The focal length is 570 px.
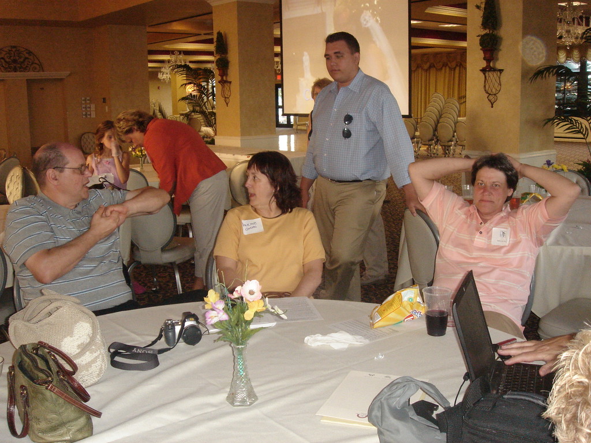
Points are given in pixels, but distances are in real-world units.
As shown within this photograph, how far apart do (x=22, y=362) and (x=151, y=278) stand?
3.82m

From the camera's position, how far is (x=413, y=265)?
2.90m

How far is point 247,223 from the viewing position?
2527mm

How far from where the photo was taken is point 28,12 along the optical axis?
11398 mm

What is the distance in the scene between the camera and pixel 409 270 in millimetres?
3240

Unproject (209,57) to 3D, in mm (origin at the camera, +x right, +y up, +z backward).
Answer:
(-3479, 6642, -23141)

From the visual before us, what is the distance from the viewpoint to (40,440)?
123 centimetres

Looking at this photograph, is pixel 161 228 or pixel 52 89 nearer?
pixel 161 228

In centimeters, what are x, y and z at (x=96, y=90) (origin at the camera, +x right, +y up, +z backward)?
(-459, 302, -1312)

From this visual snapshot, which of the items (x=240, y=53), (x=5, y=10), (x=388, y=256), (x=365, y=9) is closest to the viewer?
(x=388, y=256)

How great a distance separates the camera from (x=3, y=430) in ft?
4.28

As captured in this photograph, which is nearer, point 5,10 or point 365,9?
point 365,9

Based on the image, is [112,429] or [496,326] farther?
[496,326]

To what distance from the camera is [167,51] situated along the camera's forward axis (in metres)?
20.5

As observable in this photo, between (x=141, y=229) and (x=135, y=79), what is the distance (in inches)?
379

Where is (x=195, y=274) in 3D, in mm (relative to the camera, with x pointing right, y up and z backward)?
(-765, -410, -4379)

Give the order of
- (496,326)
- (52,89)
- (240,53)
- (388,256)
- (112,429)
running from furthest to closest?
(52,89) → (240,53) → (388,256) → (496,326) → (112,429)

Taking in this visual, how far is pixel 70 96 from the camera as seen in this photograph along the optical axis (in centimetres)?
1301

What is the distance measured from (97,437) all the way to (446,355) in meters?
0.95

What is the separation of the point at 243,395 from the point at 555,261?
2.02 m

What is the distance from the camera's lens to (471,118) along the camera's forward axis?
675cm

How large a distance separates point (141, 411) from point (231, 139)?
761 centimetres

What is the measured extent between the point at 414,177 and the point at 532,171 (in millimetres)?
514
